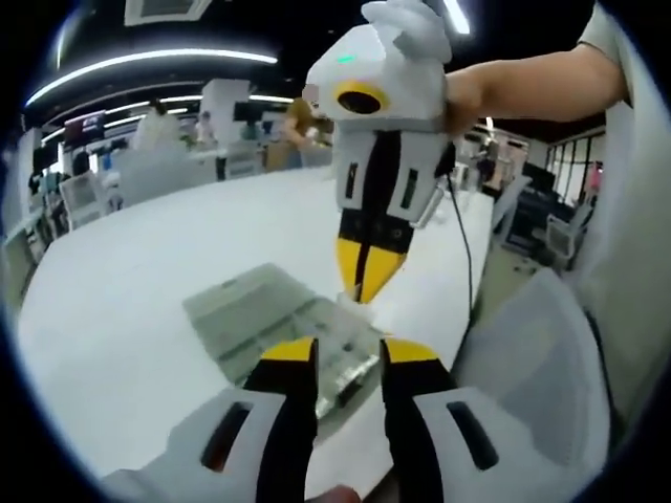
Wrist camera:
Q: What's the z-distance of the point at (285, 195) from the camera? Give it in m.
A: 0.838
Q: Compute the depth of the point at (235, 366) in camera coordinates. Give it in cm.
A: 19.5
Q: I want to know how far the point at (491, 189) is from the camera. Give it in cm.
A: 370.6
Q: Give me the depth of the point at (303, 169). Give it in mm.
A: 1425
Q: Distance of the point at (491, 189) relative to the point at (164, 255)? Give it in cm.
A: 486.1
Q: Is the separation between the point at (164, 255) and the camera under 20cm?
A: no
